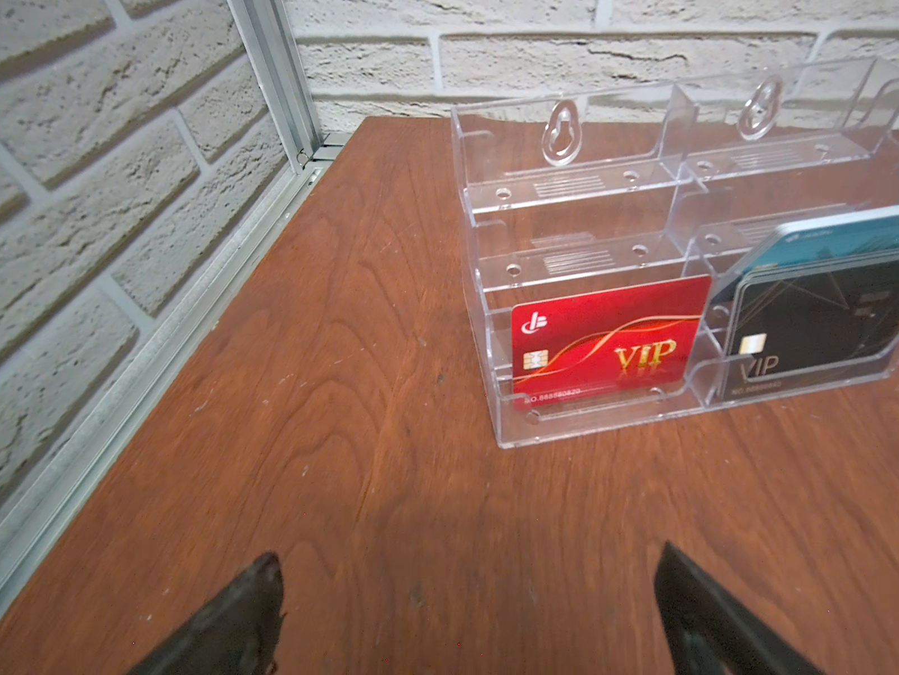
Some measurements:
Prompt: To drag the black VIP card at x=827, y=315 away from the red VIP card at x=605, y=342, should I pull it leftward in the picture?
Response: no

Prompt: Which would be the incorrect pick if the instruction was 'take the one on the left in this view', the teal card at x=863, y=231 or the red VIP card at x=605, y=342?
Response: the teal card

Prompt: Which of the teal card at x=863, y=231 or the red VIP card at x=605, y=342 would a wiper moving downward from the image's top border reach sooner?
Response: the teal card

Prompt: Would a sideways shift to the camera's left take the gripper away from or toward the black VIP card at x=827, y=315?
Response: away from

